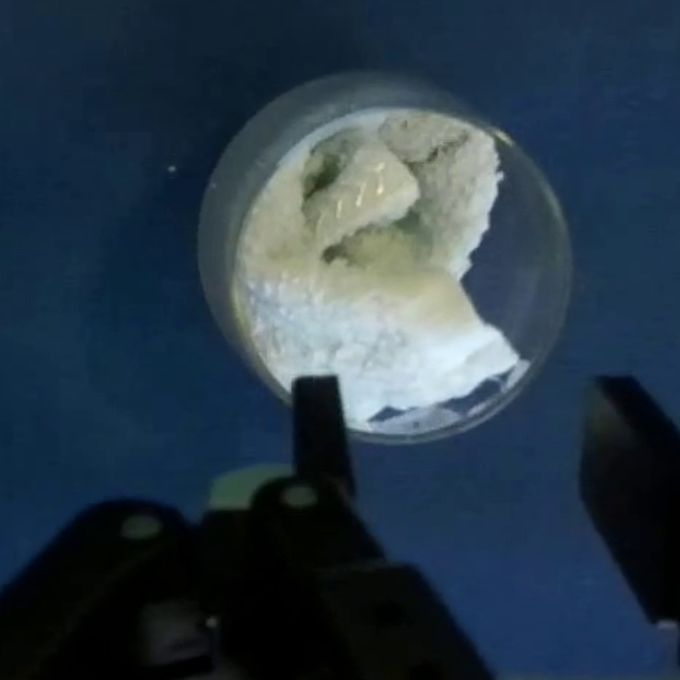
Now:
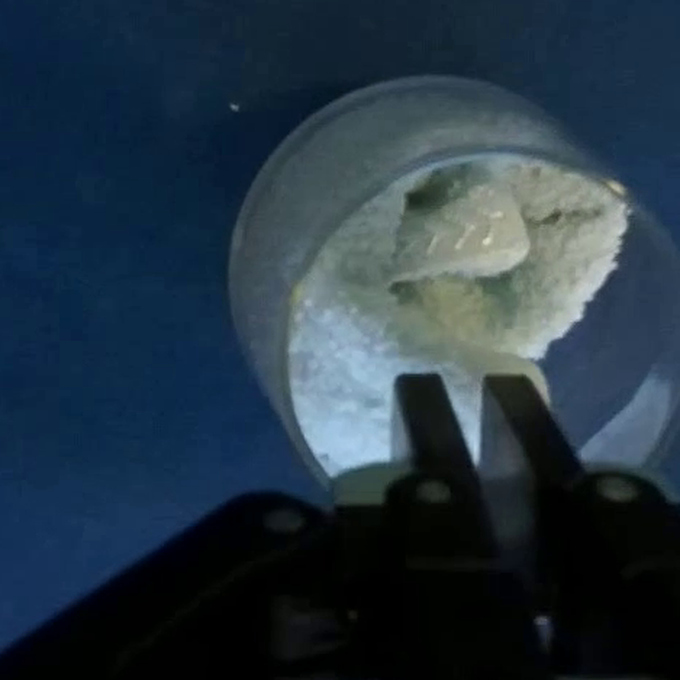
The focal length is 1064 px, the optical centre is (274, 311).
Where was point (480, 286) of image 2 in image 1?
[398, 229]
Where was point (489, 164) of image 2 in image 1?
[360, 131]
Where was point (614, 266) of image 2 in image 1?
[498, 176]
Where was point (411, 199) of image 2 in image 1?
[310, 181]
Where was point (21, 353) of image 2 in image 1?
[73, 431]
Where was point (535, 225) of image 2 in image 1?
[419, 165]
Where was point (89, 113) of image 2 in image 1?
[58, 217]
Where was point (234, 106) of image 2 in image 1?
[170, 168]
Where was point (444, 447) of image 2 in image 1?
on the gripper
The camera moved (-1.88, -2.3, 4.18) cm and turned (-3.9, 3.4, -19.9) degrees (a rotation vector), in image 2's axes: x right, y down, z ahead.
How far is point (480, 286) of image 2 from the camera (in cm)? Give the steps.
Match in image 1: (398, 229)
Lens distortion: small
Without the rotation = (398, 229) rotated by (3.9, -3.4, 19.9) degrees = (369, 194)
Disparity in x = 369 - 480 = -111 px
Pixels from centre = 369 - 274 = 95 px
Depth = (focal length * move right - pixels from centre * move ahead) / disparity = (1064 * (-1.88) - 95 * 4.18) / (-111) = (-2000.32 - 397.1) / (-111) = -2397.42 / (-111) = 21.6 cm
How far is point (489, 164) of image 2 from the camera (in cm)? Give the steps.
Match in image 1: (360, 131)
Lens distortion: small
Without the rotation = (360, 131) rotated by (3.9, -3.4, 19.9) degrees = (368, 88)
Disparity in x = 368 - 489 = -121 px
Pixels from centre = 368 - 274 = 94 px
Depth = (focal length * move right - pixels from centre * move ahead) / disparity = (1064 * (-1.88) - 94 * 4.18) / (-121) = (-2000.32 - 392.92) / (-121) = -2393.24 / (-121) = 19.8 cm
